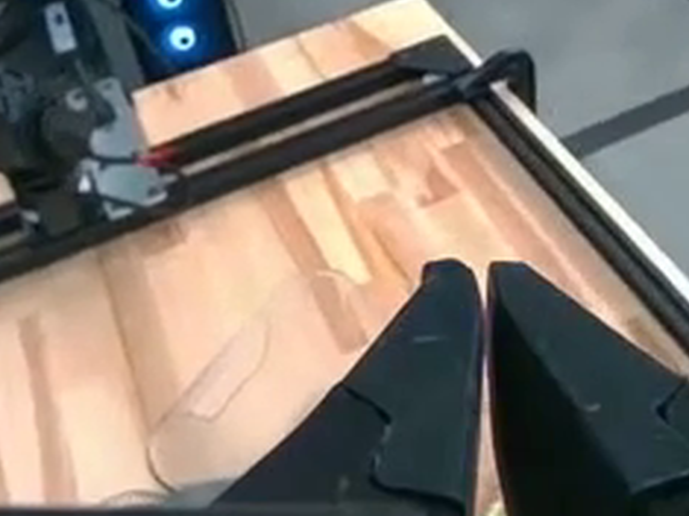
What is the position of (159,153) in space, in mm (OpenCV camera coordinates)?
(-162, -93, 854)

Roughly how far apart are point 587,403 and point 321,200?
0.74m

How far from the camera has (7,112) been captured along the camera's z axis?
2.246 ft

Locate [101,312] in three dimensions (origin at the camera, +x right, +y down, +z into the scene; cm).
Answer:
(-18.8, 4.0, 76.8)

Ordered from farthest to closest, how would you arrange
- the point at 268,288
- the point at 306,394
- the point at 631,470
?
the point at 268,288
the point at 306,394
the point at 631,470

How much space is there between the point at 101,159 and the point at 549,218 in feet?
1.24

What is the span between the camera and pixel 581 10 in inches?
93.90

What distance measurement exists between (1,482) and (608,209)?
1.570 ft

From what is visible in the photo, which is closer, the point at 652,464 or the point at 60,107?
the point at 652,464

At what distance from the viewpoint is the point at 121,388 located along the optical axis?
71.4 cm

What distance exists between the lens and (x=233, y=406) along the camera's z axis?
0.69 metres

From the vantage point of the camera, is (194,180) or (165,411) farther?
(194,180)

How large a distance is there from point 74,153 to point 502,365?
69.6 centimetres

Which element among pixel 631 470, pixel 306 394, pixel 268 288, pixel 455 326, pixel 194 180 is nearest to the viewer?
pixel 631 470

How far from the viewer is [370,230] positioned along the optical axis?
782mm

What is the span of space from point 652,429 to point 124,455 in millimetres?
641

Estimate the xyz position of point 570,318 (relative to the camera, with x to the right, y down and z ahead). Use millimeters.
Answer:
(21, 6, 89)

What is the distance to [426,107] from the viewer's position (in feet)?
2.83

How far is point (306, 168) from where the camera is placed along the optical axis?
0.84 meters

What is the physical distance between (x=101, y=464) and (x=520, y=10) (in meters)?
2.02

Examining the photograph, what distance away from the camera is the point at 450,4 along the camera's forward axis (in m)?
2.50

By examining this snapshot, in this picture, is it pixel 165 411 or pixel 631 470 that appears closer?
pixel 631 470

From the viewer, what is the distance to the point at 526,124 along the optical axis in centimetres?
81.7
